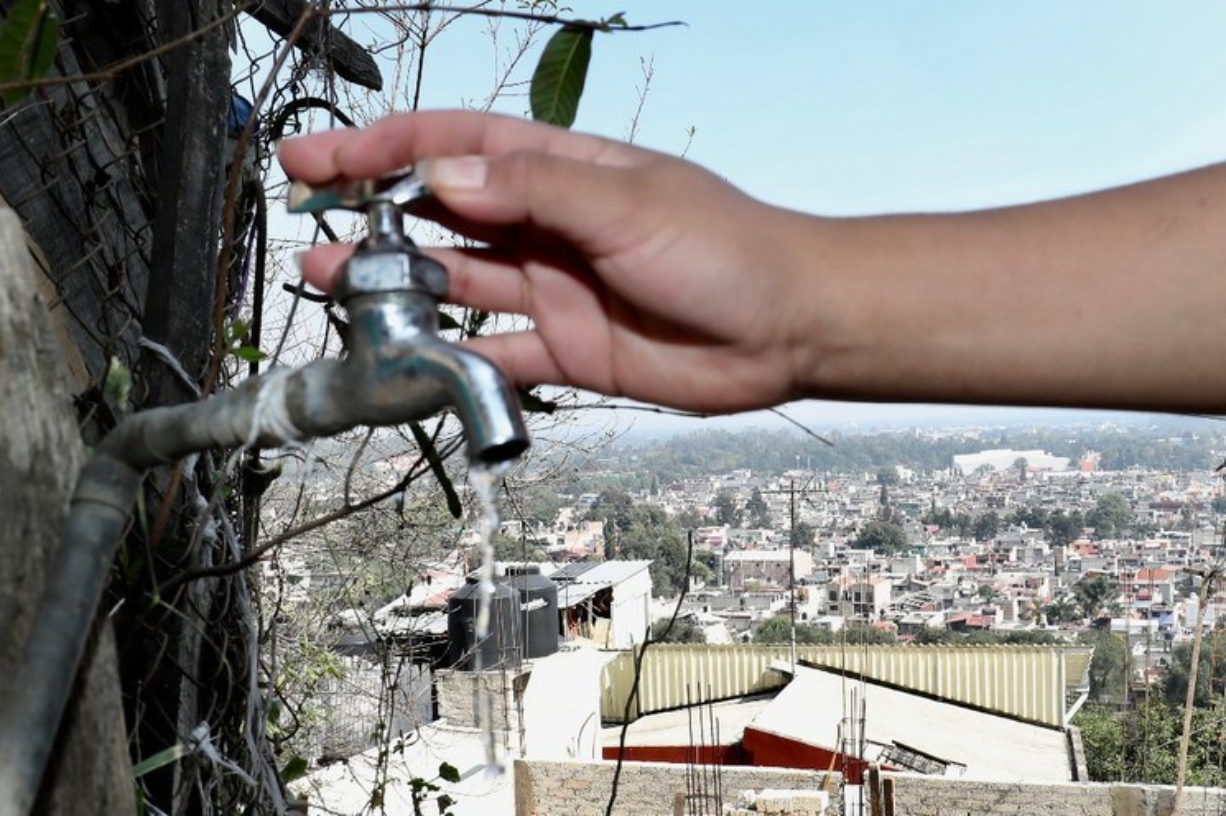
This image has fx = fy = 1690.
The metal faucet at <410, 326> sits 505 millimeters from the camera.
